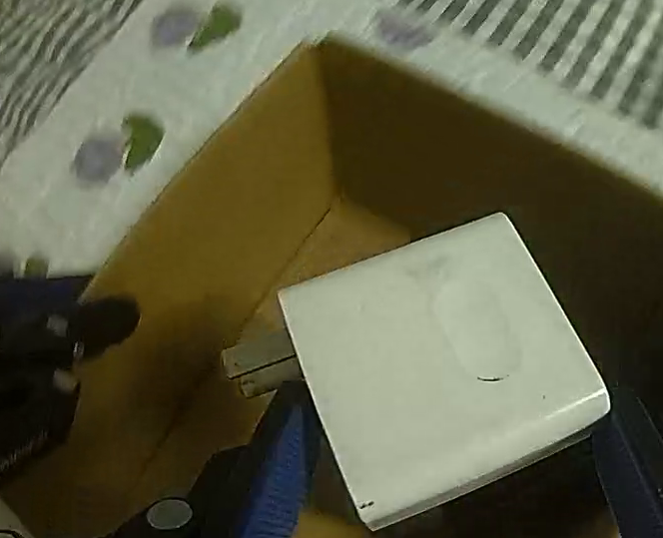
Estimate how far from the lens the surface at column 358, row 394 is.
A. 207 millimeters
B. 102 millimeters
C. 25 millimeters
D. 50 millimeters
B

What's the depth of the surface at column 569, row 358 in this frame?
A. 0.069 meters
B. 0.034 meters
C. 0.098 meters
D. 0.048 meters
C

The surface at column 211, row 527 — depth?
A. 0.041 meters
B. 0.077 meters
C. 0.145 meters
B

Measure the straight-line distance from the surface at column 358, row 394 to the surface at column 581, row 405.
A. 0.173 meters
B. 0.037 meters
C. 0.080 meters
B

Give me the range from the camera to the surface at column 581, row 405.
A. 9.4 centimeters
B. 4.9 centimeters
A

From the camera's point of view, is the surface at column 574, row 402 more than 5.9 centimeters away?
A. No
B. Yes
B

